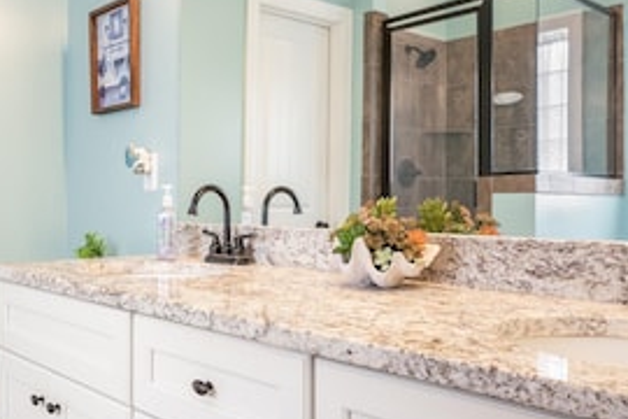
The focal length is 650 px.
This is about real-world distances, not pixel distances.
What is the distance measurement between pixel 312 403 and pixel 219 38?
1.29 meters

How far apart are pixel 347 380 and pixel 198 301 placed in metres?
0.36

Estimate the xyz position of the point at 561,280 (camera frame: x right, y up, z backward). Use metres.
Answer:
(0.45, -0.13, -1.23)

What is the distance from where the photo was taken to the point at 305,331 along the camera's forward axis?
2.84 ft

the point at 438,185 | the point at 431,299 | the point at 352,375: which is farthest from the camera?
the point at 438,185

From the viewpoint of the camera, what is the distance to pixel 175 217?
1.97 m

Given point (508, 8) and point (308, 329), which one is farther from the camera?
point (508, 8)

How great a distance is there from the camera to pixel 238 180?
1.89 meters

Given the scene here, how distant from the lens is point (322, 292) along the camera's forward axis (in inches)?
50.6

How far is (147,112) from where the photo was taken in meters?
2.10

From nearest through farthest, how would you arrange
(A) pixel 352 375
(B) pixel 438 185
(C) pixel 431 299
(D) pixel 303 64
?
(A) pixel 352 375 → (C) pixel 431 299 → (B) pixel 438 185 → (D) pixel 303 64

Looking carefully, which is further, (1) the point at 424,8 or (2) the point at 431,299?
(1) the point at 424,8

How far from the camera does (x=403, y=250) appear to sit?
135 centimetres

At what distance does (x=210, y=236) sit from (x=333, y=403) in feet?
3.82

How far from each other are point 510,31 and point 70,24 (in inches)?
73.3

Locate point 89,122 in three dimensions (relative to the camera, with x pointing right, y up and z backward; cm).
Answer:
(-85, 33, -241)

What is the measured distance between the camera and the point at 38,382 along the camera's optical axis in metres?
1.48

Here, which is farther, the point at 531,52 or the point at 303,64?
the point at 303,64

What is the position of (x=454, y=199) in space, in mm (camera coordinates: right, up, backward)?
(296, 22, -1420)

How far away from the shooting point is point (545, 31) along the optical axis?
49.5 inches

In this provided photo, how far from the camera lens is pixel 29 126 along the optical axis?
246 cm

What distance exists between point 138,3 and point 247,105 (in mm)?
607

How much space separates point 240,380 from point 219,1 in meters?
1.26
